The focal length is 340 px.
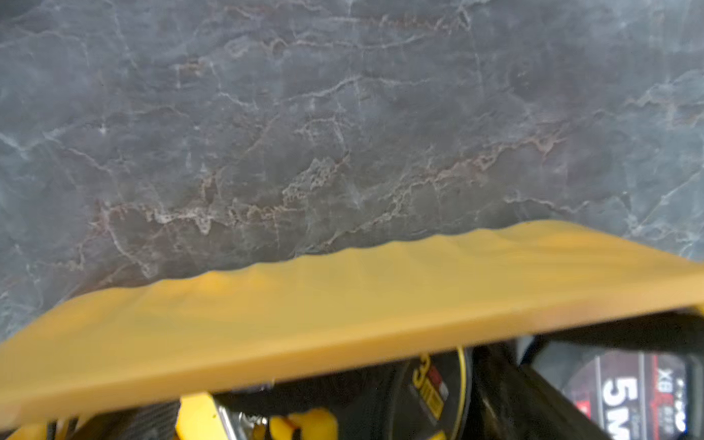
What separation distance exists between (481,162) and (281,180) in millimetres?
70

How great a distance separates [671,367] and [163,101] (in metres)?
0.162

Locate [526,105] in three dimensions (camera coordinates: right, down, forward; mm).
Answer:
(60, -37, 120)

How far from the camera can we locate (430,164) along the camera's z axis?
0.120 metres

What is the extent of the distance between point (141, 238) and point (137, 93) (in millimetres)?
44

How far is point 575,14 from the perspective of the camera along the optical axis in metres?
0.114

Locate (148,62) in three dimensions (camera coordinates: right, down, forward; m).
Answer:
(-0.062, -0.045, 0.097)

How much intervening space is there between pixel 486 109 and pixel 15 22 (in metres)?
0.146

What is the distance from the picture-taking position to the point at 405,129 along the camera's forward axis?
11.5cm

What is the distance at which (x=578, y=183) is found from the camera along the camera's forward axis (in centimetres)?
13.1

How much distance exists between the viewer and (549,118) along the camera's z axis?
0.122 m

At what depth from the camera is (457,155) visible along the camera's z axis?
4.75 inches

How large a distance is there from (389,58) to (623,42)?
0.268ft

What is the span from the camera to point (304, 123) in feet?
0.358

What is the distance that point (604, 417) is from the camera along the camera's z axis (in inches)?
4.10

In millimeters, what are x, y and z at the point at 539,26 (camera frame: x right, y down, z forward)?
(62, -60, 113)

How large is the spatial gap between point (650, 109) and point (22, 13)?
8.12 inches

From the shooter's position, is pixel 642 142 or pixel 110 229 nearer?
pixel 110 229

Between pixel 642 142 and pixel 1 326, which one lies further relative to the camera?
pixel 642 142

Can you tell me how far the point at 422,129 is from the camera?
0.116 metres
